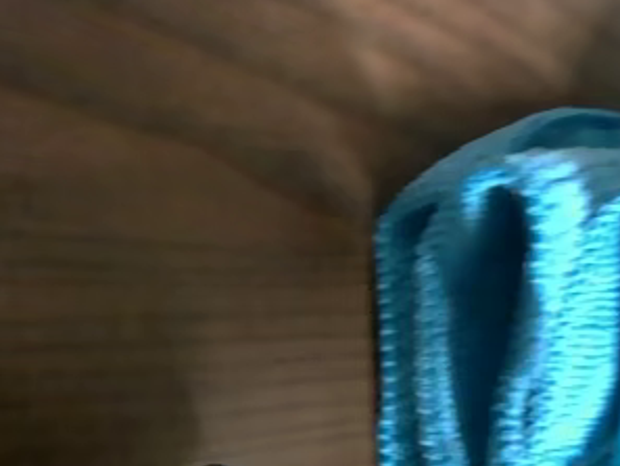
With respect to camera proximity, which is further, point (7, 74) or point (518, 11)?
point (518, 11)

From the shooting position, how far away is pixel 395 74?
0.446 feet

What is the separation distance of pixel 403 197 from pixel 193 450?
0.058 meters

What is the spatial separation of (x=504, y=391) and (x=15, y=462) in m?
0.074

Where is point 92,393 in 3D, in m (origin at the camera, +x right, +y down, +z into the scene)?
(-0.030, 0.023, 0.103)

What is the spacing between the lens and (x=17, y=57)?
0.098m

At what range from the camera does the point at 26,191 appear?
9.8 cm

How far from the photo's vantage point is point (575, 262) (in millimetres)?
109

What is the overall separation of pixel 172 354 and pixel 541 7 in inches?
4.79

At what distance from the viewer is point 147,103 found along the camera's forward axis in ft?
0.353

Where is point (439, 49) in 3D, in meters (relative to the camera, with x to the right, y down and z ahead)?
(0.028, -0.039, 0.143)

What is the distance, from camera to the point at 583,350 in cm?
11.6

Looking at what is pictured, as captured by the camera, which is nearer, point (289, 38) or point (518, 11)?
point (289, 38)

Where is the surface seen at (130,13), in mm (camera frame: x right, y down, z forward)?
(-25, -32, 106)

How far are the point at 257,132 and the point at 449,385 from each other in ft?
0.182

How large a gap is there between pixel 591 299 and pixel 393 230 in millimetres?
39

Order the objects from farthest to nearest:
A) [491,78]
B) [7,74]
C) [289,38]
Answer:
1. [491,78]
2. [289,38]
3. [7,74]

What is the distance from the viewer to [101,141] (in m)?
0.104

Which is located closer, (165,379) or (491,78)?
(165,379)

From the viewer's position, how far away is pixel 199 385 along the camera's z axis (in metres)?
0.112

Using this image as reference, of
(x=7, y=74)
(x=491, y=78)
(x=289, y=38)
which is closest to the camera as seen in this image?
(x=7, y=74)

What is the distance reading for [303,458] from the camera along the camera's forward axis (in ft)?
0.404

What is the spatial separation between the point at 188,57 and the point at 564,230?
0.215 ft
